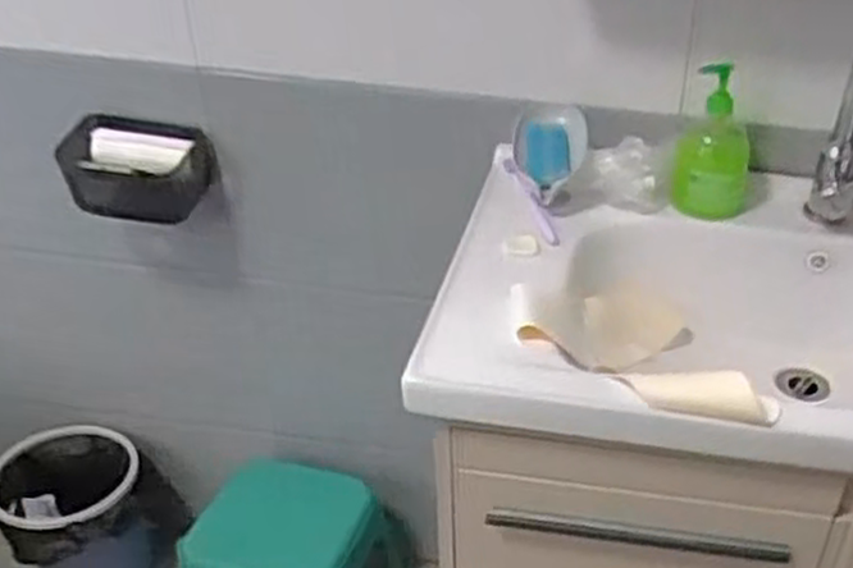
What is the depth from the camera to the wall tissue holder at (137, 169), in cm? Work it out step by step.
Opposite edges: (54, 155), (219, 178)
True size parallel to the image plane ≈ 20.2 cm
Size in pixels = √((219 − 54)² + (178 − 155)²) = 167 px
Focal length ≈ 960 px
Distance = focal length × true size / size in pixels = 960 × 20.2 / 167 = 116.1 cm
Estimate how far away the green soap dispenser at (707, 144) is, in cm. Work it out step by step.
Opposite edges: (715, 63), (708, 220)
True size parallel to the image plane ≈ 17.1 cm
Size in pixels = √((715 − 708)² + (220 − 63)²) = 157 px
Distance = focal length × true size / size in pixels = 960 × 17.1 / 157 = 104.6 cm
